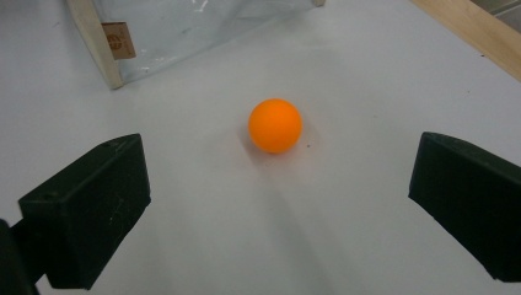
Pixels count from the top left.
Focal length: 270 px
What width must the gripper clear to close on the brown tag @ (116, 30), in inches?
0.7 inches.
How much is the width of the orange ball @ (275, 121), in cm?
3.8 centimeters.
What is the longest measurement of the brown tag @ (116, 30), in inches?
1.1 inches.
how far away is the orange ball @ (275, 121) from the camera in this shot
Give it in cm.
18.7 centimeters.
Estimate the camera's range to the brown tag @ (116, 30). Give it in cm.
20.6 centimeters.
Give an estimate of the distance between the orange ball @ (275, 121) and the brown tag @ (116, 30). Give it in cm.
14.4 centimeters.
